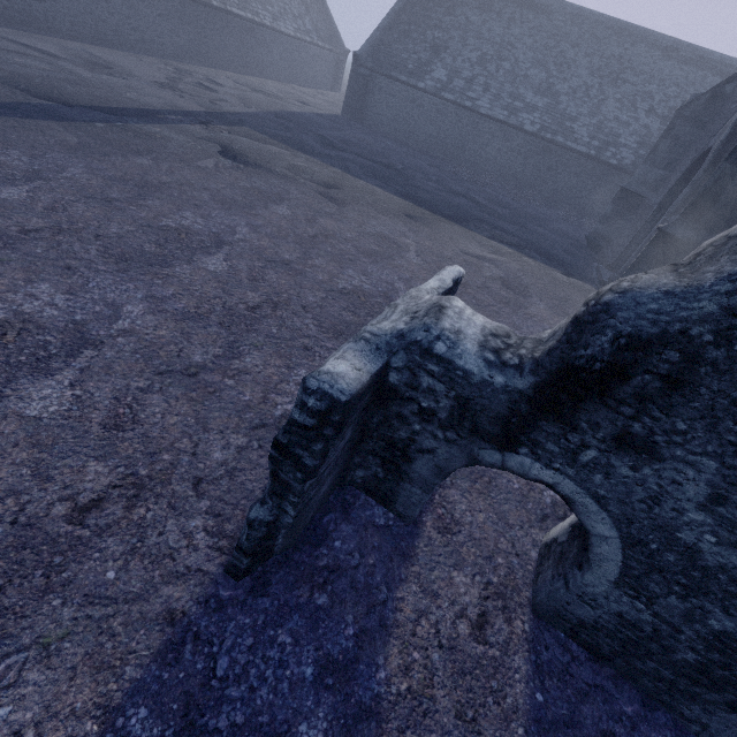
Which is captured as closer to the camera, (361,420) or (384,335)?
(384,335)

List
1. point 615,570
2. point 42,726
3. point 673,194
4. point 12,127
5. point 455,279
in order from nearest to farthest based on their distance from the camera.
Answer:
point 42,726 < point 615,570 < point 455,279 < point 12,127 < point 673,194

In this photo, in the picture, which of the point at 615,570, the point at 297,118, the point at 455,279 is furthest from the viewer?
the point at 297,118

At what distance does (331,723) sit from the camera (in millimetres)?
2385

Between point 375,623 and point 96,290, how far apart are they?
5037 mm

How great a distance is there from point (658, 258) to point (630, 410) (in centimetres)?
840

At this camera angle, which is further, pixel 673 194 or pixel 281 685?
pixel 673 194

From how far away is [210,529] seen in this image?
3041mm

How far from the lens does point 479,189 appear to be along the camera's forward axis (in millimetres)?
18672

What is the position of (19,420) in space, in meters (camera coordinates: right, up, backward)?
(-3.07, -0.46, -3.24)

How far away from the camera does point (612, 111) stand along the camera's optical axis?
66.2 feet

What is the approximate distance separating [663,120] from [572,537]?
26.4 metres

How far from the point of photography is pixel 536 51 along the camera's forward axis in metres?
21.3

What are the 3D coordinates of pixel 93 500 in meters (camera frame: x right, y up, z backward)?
(-2.20, -1.05, -2.95)

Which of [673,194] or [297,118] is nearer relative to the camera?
[673,194]

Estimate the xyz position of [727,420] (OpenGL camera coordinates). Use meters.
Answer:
(1.90, -0.28, -1.96)

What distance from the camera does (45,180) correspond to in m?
6.50

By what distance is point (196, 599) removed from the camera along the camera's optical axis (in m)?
2.66

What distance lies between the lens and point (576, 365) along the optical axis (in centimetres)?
216

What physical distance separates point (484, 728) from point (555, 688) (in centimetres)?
74

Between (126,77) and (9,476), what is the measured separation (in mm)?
17569

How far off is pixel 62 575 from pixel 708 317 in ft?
13.8

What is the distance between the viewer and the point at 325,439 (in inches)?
93.9
